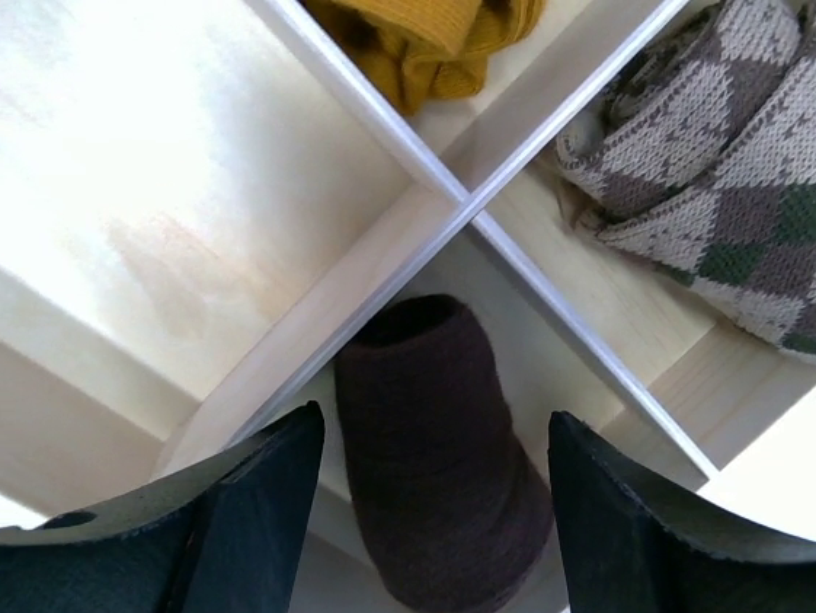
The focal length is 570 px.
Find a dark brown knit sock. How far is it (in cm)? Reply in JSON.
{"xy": [450, 495], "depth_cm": 13.3}
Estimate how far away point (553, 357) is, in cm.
18.8
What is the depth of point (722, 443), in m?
0.167
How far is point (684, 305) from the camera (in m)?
0.192
